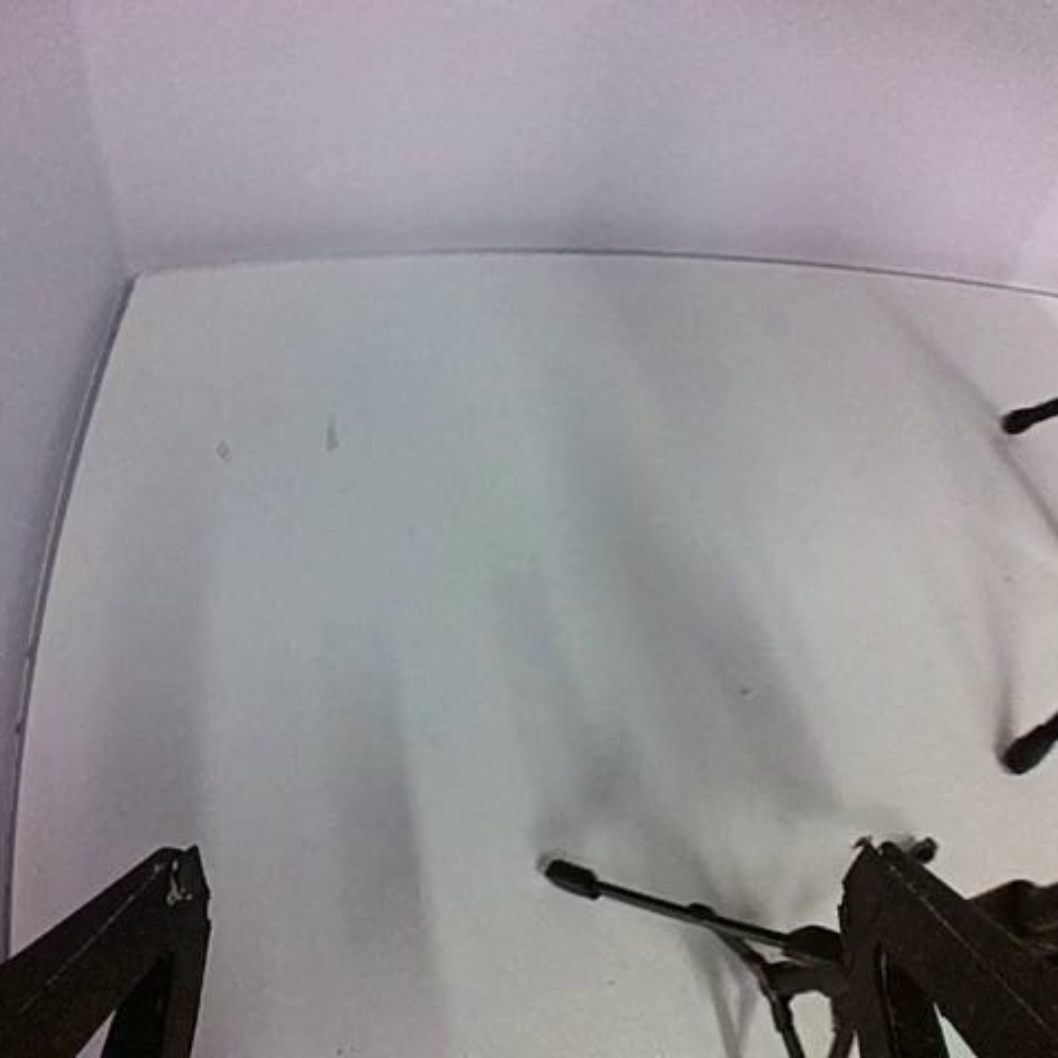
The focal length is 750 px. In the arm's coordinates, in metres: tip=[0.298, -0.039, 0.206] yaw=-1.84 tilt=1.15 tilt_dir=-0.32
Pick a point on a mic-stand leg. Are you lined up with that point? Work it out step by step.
Mic-stand leg: at (702, 915)
Going straight down, the gripper lands at: (464, 999)
Error right in the picture ≈ 0.096 m
Error up in the picture ≈ 0.034 m
Picture right, in the arm's axes = (cos(yaw), sin(yaw)) = (cos(-1.84), sin(-1.84)) = (-0.266, -0.964)
Picture up, in the arm's axes = (-sin(yaw), cos(yaw)) = (0.964, -0.266)
Move = error right × picture right + error up × picture up = 0.096 × (-0.266, -0.964) + 0.034 × (0.964, -0.266) = (0.007, -0.102) m
New position = tip + move = (0.298, -0.039) + (0.007, -0.102) = (0.305, -0.141) m
Length of the move = √(0.007² + (-0.102)²) = 0.102 m
Lined up (within 0.02 m)? 0.102 ≥ 0.02, so no
